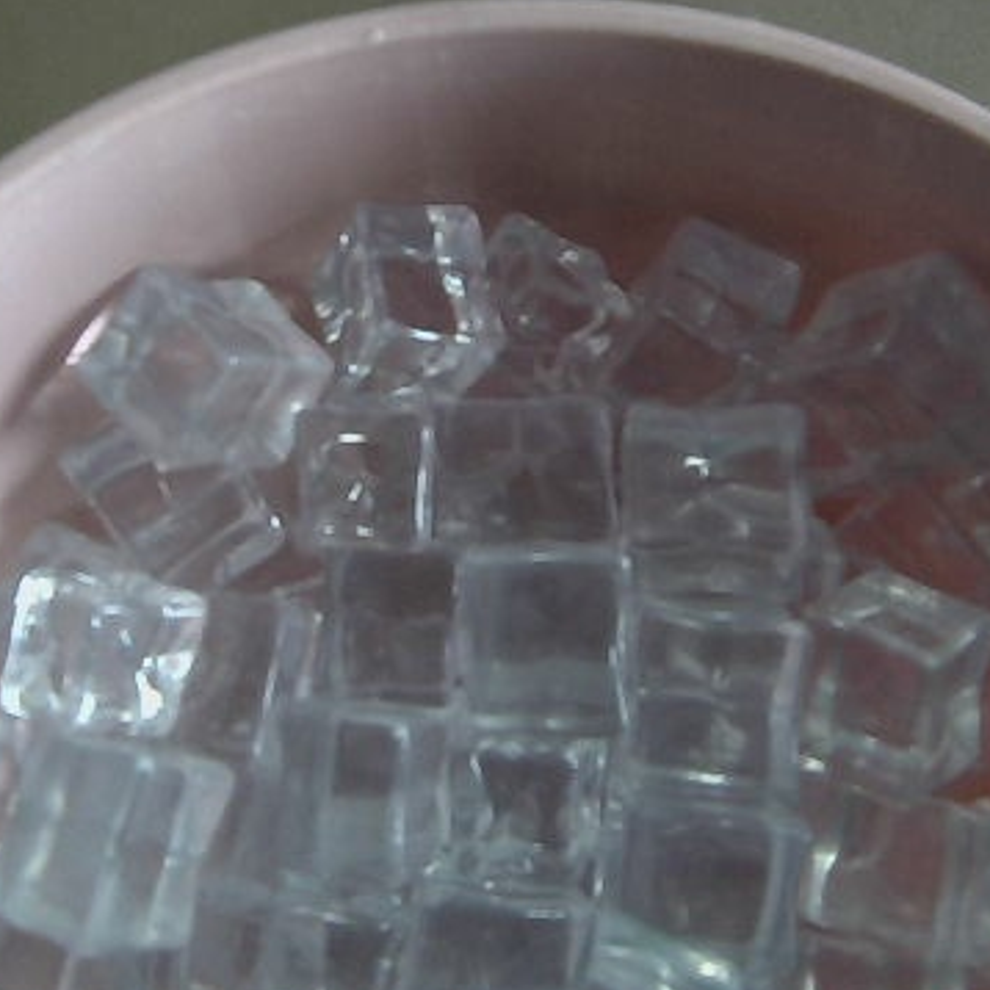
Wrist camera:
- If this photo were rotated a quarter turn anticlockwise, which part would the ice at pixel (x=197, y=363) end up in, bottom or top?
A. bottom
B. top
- A
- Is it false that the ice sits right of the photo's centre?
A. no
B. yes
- B
